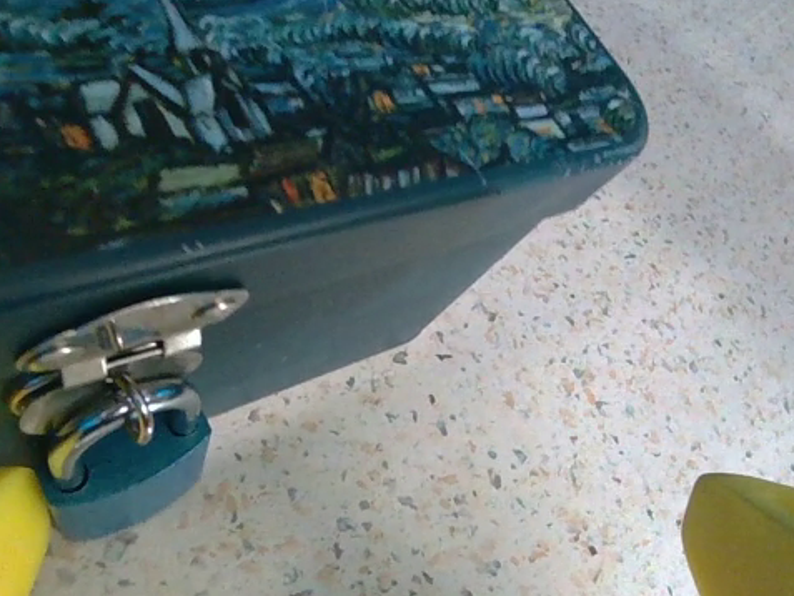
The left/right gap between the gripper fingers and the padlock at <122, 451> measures 36 millimeters left.
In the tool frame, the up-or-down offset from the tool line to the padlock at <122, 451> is 6 millimeters up.
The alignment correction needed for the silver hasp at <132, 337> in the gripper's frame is 23 millimeters left and 37 millimeters up.
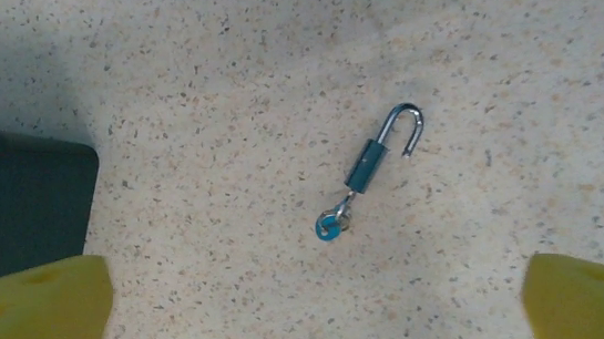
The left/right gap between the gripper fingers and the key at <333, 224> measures 10 millimeters right.
